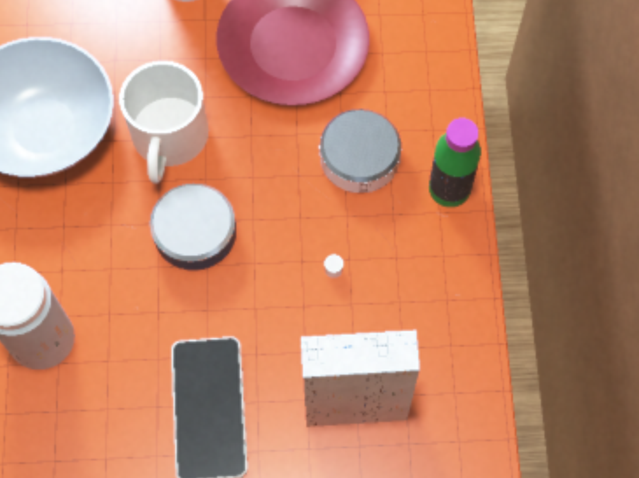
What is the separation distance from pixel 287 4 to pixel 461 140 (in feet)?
1.02

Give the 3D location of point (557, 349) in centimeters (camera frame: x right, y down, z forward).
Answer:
(35.7, 16.5, 178.8)

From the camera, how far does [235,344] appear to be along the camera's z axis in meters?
1.19

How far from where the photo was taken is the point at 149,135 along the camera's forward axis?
3.984ft

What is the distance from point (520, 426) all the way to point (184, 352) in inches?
34.72

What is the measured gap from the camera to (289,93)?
1.29m

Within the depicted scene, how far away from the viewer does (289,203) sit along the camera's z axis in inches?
49.57

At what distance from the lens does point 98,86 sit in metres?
1.28

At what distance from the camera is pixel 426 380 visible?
1.19m

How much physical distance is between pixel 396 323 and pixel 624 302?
0.34 meters

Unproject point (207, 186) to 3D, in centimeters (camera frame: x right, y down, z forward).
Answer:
(-11.4, -5.3, 123.1)

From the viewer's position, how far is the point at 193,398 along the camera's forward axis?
1172 mm

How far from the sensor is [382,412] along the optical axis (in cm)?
113.3

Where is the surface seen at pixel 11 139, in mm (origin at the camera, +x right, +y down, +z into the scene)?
(-323, -105, 1284)

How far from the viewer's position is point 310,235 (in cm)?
124.5
